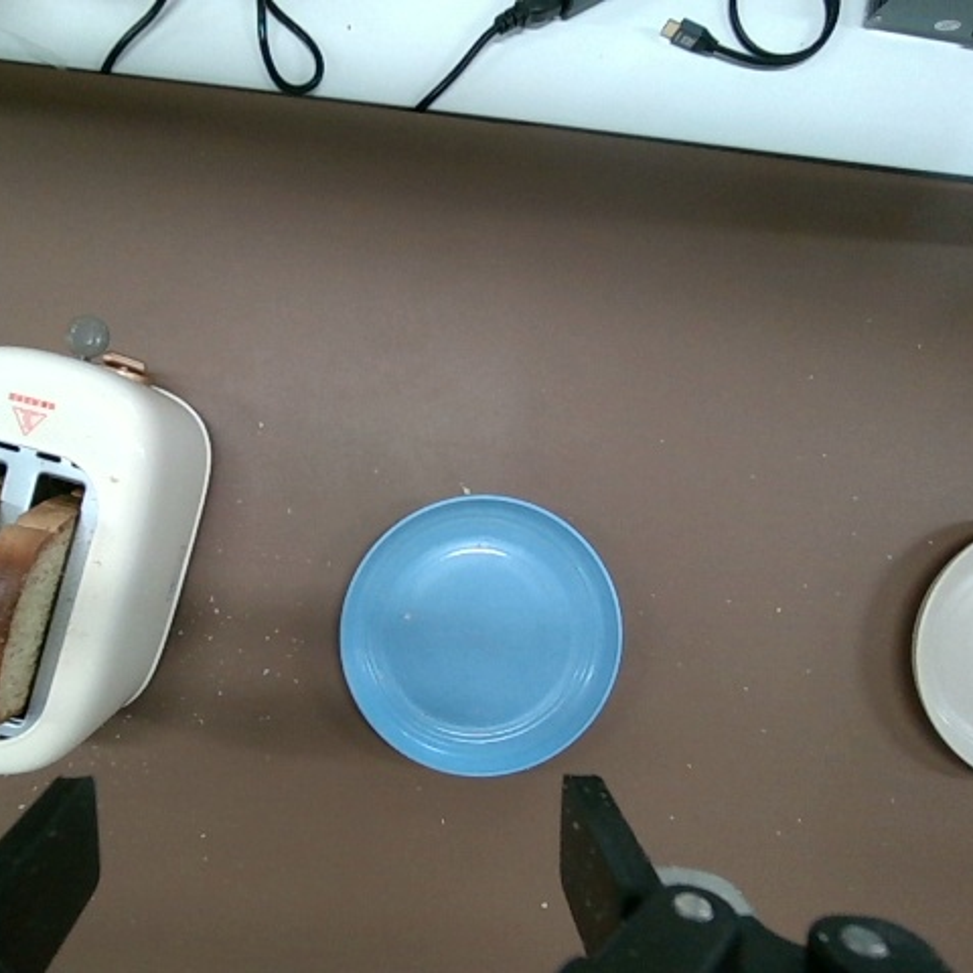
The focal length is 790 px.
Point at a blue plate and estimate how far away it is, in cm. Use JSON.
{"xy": [481, 629], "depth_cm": 56.5}
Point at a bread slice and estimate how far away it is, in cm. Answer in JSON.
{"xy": [17, 588], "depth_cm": 34.8}
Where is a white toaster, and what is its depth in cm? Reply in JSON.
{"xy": [39, 424], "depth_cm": 39.7}
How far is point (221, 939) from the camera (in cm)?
56.6
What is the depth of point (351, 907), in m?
0.57
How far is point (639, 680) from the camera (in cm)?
58.0
